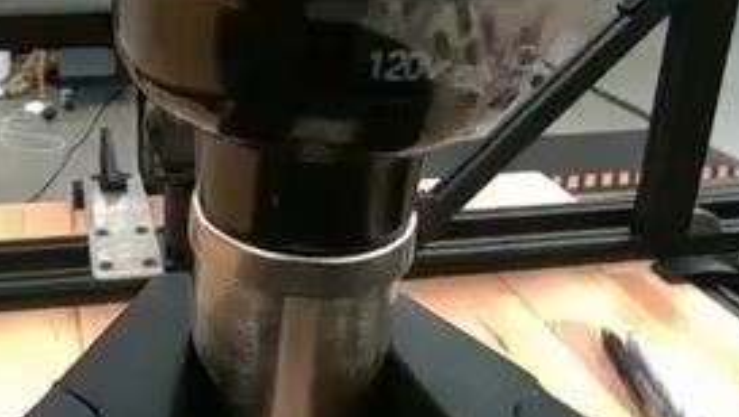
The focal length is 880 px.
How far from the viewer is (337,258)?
0.07 meters

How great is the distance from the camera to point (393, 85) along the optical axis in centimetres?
6.6

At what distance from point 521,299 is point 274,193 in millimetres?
481

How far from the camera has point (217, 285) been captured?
77mm

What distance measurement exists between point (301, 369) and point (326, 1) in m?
0.03

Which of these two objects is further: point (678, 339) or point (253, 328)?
point (678, 339)

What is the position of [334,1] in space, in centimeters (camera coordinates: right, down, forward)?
(-0.3, -1.4, 6.1)

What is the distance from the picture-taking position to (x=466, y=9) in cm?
6.4

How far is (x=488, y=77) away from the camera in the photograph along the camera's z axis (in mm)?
68

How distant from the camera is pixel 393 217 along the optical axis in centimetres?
7.8

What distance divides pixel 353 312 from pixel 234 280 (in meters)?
0.01

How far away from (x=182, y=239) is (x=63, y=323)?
0.10 meters

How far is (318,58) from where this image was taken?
63mm

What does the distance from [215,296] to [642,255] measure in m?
0.57

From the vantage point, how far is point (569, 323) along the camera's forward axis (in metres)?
0.53

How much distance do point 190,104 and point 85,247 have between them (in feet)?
1.49

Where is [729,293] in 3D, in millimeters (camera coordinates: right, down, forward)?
(217, 52, 594)

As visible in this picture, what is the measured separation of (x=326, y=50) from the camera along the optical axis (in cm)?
6.3

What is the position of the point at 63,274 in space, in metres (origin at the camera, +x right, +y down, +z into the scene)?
(-0.171, 0.038, 0.470)

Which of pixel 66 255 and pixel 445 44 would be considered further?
pixel 66 255

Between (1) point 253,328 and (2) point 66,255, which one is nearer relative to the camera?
(1) point 253,328
